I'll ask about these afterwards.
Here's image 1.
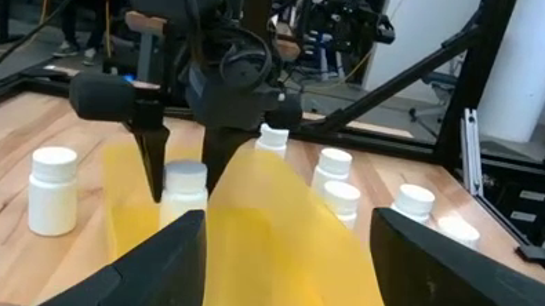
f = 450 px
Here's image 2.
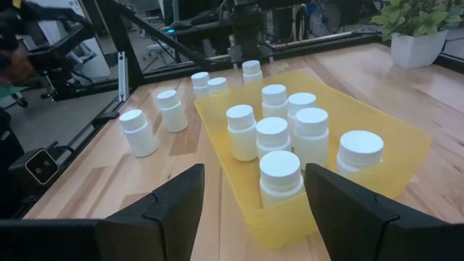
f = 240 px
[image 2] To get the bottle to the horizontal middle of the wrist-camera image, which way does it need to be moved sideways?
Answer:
left
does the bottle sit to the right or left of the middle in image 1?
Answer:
left
